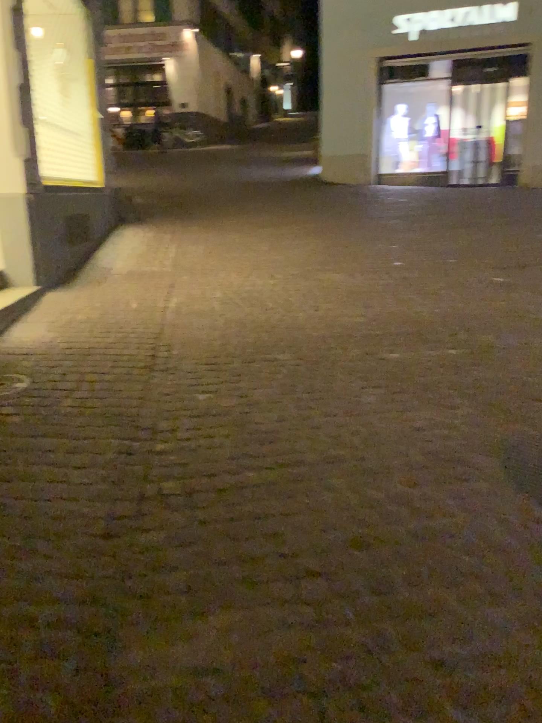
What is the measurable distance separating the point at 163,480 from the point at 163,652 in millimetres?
873

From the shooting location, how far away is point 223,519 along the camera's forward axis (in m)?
2.19

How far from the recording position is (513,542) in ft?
6.65

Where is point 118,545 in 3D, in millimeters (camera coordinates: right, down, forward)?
(-519, 657, 2053)

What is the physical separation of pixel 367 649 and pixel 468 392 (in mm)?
1812

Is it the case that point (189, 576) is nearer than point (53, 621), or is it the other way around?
point (53, 621)

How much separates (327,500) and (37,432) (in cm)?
139

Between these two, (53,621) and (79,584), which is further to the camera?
(79,584)

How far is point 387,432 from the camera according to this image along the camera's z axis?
9.09 feet

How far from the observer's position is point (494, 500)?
89.1 inches

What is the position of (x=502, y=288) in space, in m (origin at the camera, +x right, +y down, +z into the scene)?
(1.94, -0.55, 5.00)

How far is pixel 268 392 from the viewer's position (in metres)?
3.21

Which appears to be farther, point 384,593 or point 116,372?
point 116,372

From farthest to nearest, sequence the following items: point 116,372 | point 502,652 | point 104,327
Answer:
1. point 104,327
2. point 116,372
3. point 502,652

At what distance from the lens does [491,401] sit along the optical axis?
3.06 metres

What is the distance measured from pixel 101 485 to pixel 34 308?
2615 mm

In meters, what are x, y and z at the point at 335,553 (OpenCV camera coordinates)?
(0.22, 0.67, 2.00)

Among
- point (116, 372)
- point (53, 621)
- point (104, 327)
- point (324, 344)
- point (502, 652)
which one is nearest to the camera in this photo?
point (502, 652)

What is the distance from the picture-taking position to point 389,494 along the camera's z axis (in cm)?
231

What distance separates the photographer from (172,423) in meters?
2.90

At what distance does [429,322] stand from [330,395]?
4.63 ft

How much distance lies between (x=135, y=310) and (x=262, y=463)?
2365mm

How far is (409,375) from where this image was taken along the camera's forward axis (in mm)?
3373
